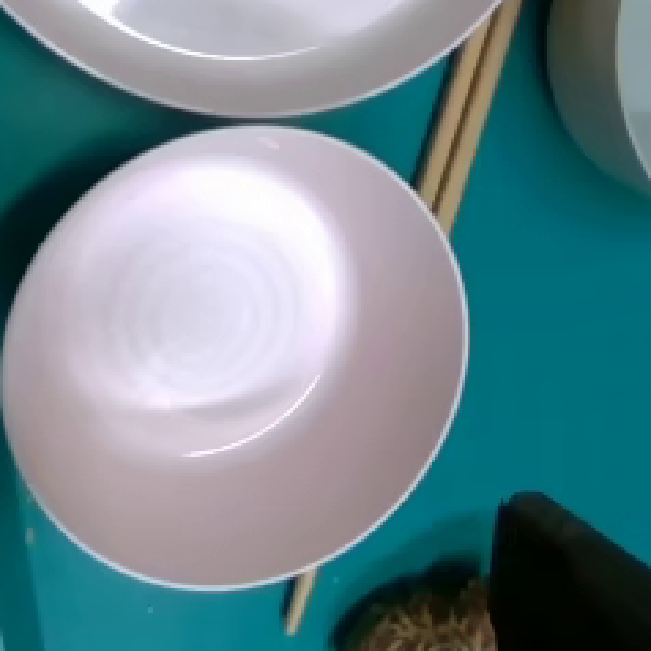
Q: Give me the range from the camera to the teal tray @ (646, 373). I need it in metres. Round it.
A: Around 0.31 m.
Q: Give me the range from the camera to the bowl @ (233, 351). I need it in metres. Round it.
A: Around 0.26 m.
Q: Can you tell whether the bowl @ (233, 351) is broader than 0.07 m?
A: Yes.
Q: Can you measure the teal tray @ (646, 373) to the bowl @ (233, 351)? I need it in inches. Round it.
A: Around 6 in.
